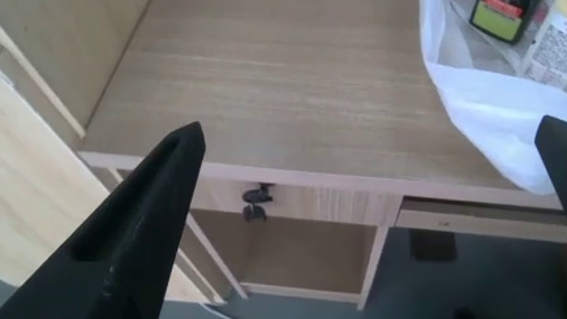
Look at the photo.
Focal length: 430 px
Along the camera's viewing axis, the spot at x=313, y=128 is 16.8 inches out.
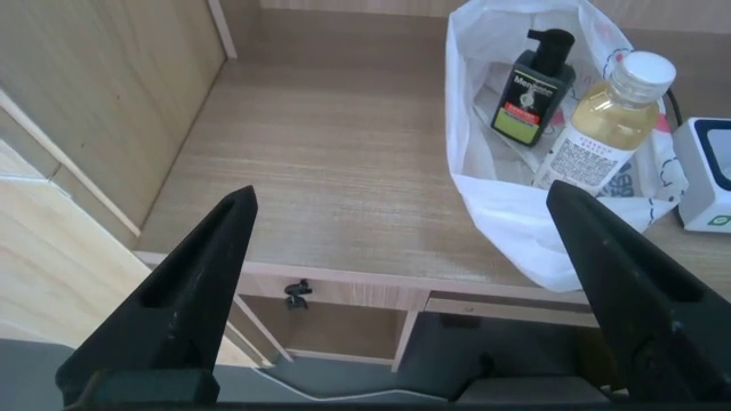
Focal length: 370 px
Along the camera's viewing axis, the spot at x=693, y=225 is 15.9 inches out.
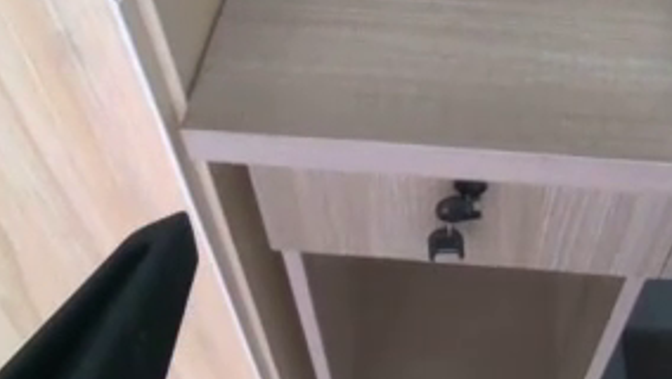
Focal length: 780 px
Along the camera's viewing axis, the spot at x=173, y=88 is 19.4 inches out.
